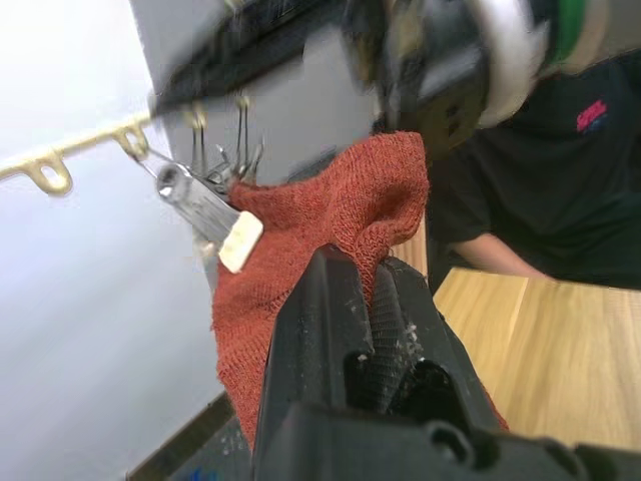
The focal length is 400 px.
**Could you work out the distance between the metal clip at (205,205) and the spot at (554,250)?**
I get 90 cm.

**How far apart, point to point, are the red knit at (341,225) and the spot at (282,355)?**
The distance is about 4 cm.

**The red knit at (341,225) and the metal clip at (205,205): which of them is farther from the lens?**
The metal clip, by depth.

